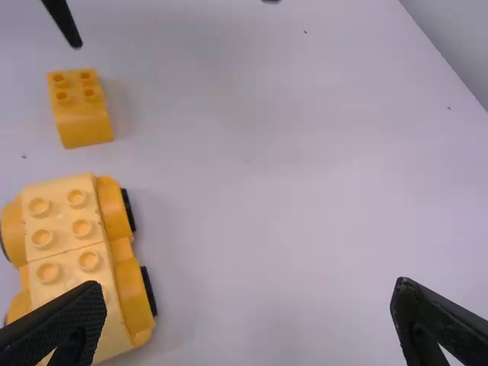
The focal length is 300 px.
the brick camera depth: 19.0 cm
the brick real-world length: 5.4 cm
dist the car at [77, 252] to the brick at [80, 114]: 9.9 cm
